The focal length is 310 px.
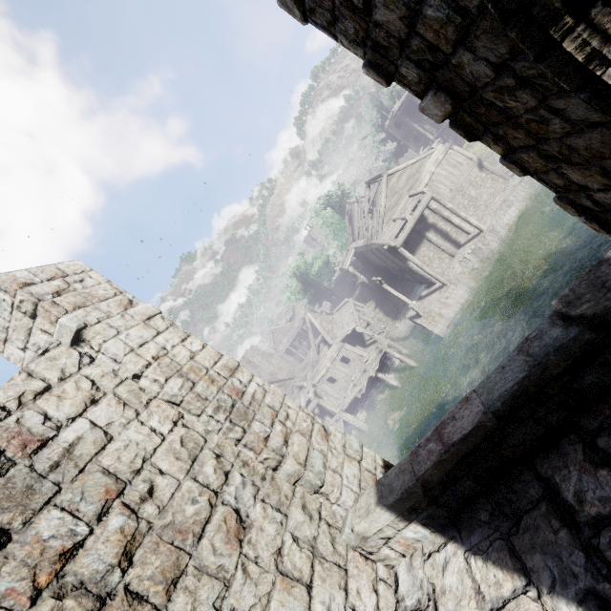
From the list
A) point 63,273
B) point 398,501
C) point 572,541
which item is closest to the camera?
point 572,541

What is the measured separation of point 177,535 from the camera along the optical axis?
317 cm

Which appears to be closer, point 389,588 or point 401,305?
point 389,588

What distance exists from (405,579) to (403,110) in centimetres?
4226

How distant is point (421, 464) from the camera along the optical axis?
12.3ft

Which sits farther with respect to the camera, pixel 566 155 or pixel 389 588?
pixel 389 588

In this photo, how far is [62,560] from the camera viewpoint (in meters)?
2.57

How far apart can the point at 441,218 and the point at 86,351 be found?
25755 millimetres

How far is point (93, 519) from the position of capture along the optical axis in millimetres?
2893

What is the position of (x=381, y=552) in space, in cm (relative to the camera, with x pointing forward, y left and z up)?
(414, -103, -334)

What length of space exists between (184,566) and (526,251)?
22190 millimetres

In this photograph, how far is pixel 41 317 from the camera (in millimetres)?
4188

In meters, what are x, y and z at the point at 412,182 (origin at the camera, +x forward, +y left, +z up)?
(24.44, -8.59, 9.81)

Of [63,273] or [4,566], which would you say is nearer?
[4,566]

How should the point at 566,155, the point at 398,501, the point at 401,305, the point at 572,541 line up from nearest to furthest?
the point at 572,541 → the point at 566,155 → the point at 398,501 → the point at 401,305

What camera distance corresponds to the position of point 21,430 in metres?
3.13

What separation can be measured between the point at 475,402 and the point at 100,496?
4.12 metres

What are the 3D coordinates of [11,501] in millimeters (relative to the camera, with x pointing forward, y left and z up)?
(2682, 2577, -1722)

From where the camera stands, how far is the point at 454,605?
126 inches

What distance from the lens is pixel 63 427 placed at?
3363 millimetres

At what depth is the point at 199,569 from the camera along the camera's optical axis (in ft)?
10.0

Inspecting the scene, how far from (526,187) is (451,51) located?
79.9 feet

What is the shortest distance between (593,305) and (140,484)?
16.2 ft
